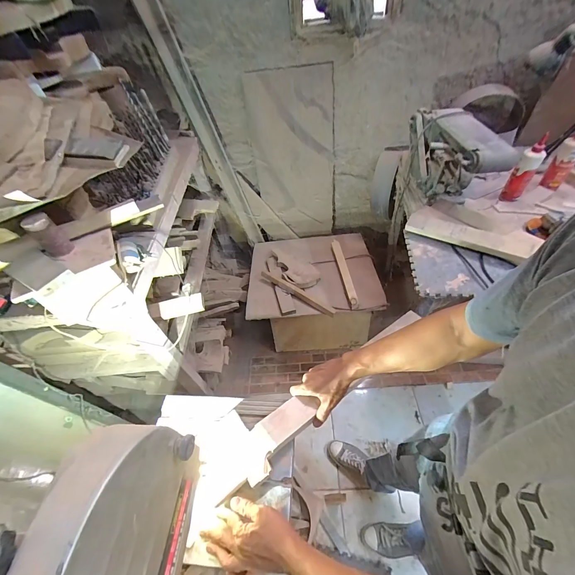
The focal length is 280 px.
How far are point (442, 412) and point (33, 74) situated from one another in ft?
6.026

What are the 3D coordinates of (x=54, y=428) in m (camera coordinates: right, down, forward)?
(-0.752, 0.455, 0.918)

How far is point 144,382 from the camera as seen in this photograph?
116.3 centimetres

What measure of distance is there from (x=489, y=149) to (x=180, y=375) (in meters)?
1.240

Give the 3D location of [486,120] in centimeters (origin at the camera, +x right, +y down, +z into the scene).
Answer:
(92.8, -77.9, 132.6)

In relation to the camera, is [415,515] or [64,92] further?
[415,515]

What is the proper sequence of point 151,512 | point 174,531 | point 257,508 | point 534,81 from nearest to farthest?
1. point 151,512
2. point 174,531
3. point 257,508
4. point 534,81

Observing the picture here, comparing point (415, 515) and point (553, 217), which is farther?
point (415, 515)

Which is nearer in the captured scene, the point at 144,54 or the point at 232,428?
the point at 232,428

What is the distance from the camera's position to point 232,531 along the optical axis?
1.494 ft

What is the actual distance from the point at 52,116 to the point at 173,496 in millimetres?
843

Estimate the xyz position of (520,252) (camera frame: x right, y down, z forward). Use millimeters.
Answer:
(679, -102, 831)

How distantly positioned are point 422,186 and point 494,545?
1.105 meters

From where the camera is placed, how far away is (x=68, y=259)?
60.5 cm

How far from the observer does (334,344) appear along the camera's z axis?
1496 millimetres

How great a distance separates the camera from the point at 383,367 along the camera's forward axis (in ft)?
1.725

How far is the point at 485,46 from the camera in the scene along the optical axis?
110.8 centimetres

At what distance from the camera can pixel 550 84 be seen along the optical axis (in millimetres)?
1092

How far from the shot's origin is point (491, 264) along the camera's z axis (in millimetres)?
876

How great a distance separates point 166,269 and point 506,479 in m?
0.944

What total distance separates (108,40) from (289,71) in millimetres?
688

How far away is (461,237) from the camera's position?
89.1cm

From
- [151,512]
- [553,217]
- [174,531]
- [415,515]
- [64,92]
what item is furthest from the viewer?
[415,515]
